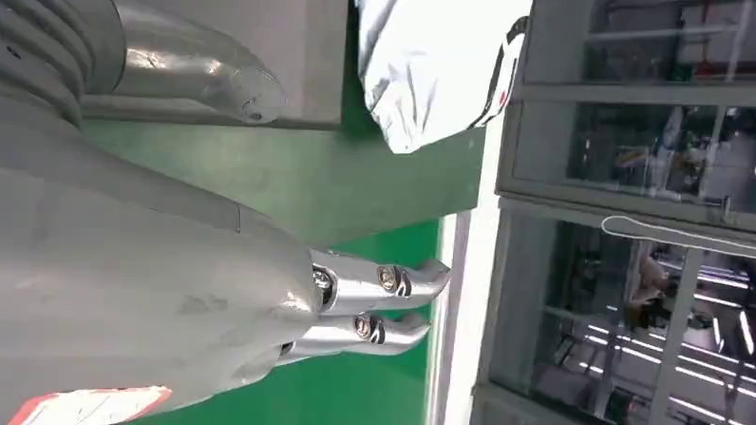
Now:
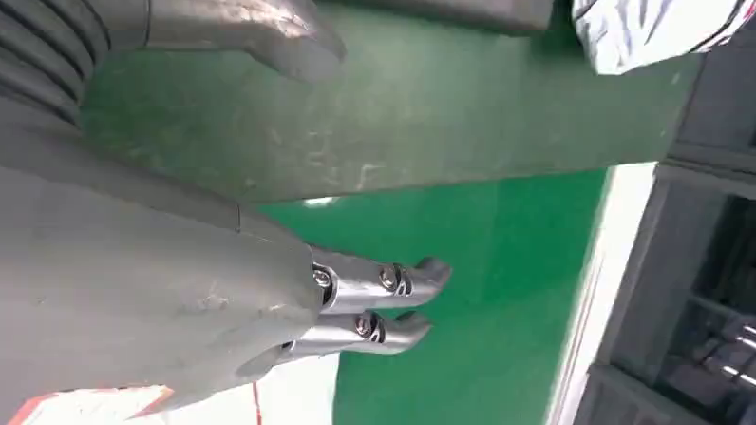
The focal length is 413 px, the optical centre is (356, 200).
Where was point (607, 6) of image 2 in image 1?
[388, 103]
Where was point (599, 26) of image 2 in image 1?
[386, 118]
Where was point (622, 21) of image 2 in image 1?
[400, 115]
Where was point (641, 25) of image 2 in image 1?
[414, 118]
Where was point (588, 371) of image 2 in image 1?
[471, 393]
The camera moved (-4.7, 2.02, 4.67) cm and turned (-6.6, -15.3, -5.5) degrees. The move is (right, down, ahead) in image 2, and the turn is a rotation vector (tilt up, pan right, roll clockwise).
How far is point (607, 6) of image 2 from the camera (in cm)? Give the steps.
Match in image 1: (388, 103)
Lens distortion: small
Corrected for the turn = (388, 103) rotated by (6.6, 15.3, 5.5) degrees = (520, 53)
Parallax in x = 520 - 607 = -87 px
Pixels from centre = 520 - 356 = 164 px
Depth = (focal length * move right - pixels from centre * move ahead) / parallax = (413 * (-4.7) - 164 * 4.67) / (-87) = (-1941.1 - 765.88) / (-87) = -2706.98 / (-87) = 31.1 cm
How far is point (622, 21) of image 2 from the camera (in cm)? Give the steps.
Match in image 1: (400, 115)
Lens distortion: small
Corrected for the turn = (400, 115) rotated by (6.6, 15.3, 5.5) degrees = (533, 66)
Parallax in x = 533 - 622 = -89 px
Pixels from centre = 533 - 356 = 177 px
Depth = (focal length * move right - pixels from centre * move ahead) / parallax = (413 * (-4.7) - 177 * 4.67) / (-89) = (-1941.1 - 826.59) / (-89) = -2767.69 / (-89) = 31.1 cm
